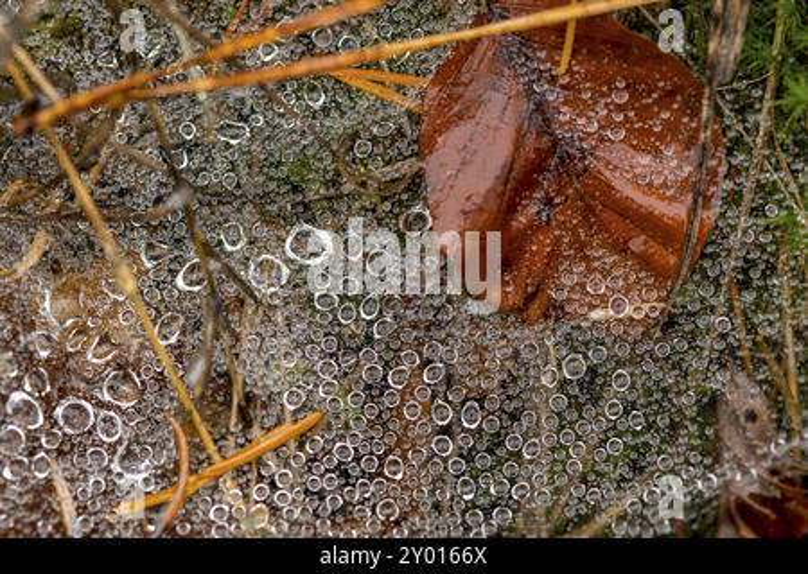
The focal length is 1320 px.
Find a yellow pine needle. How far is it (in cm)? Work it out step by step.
Position in the image: (115, 260)
Edges: (11, 63), (216, 461)
Span in pixels = √((216 − 11)² + (461 − 63)²) = 448 px
Real span ≈ 6.0 cm
Distance from the camera = focal length × real span ÷ span in pixels = 1320 × 6.0 ÷ 448 = 17.7 cm
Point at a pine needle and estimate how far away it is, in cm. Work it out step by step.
Position in the image: (228, 463)
Edges: (119, 513), (322, 417)
Span in pixels = √((322 − 119)² + (513 − 417)²) = 225 px
Real span ≈ 3.2 cm
Distance from the camera = focal length × real span ÷ span in pixels = 1320 × 3.2 ÷ 225 = 18.8 cm
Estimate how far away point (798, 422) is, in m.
0.187
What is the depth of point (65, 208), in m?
0.194
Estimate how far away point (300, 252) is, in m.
0.194
